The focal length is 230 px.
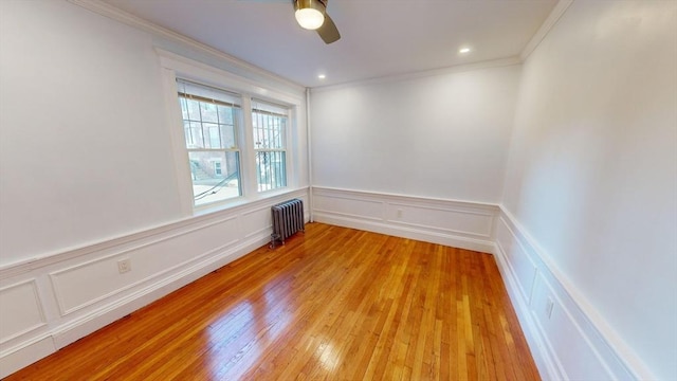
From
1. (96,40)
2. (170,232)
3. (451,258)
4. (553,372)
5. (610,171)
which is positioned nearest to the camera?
(610,171)

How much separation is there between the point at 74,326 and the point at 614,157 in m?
3.45

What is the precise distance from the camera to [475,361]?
1535mm

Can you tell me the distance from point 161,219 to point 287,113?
240 cm

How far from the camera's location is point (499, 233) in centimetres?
286

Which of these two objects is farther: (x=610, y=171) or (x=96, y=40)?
(x=96, y=40)

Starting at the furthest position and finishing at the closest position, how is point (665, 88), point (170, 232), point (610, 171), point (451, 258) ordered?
point (451, 258)
point (170, 232)
point (610, 171)
point (665, 88)

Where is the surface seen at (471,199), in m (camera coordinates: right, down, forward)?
(1.81, 0.12, 3.10)

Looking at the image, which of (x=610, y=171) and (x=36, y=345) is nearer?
(x=610, y=171)

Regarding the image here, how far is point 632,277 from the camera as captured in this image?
2.88ft

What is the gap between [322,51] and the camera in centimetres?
241

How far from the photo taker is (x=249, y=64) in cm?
275

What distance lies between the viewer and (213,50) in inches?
92.7

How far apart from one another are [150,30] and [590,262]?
133 inches

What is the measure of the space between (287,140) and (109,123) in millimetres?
2343

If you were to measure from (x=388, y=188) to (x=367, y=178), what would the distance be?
15.4 inches

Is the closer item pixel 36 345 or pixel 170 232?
pixel 36 345

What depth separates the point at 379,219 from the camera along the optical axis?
12.4ft

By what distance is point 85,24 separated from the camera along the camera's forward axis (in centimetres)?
159

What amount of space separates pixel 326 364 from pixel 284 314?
1.99 feet

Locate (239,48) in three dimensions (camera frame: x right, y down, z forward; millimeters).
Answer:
(-1022, -1470, 2346)

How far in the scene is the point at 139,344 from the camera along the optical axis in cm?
166

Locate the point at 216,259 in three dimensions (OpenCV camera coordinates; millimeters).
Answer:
(-1429, 810, 2654)
